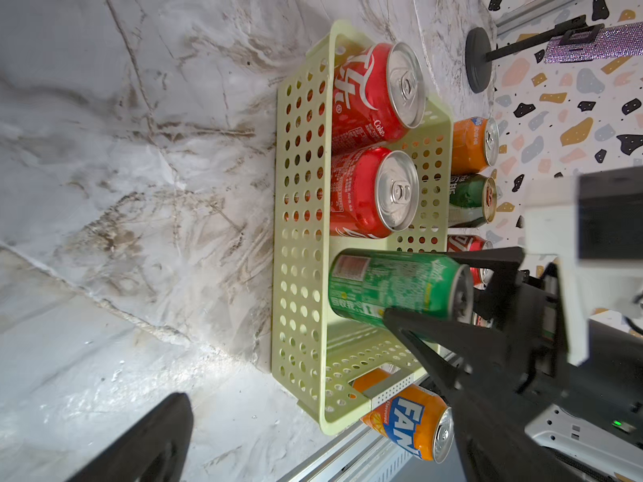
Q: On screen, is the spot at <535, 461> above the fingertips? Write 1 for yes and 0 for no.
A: 0
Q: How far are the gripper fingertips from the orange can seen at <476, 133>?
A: 35.0 cm
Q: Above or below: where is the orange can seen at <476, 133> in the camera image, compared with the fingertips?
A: above
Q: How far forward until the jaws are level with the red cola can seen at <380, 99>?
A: 15.4 cm
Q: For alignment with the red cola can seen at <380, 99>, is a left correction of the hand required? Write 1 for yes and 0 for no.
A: 0
